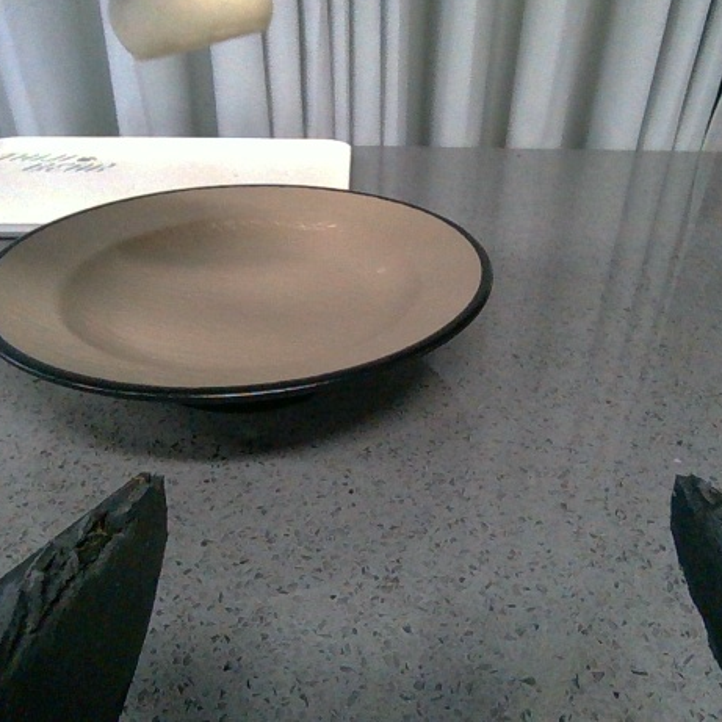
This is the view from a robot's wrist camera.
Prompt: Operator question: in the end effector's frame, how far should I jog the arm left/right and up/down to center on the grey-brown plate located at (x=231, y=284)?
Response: 0.073 metres to the left, 0.061 metres down

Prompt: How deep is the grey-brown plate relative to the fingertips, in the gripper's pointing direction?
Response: 0.223 metres

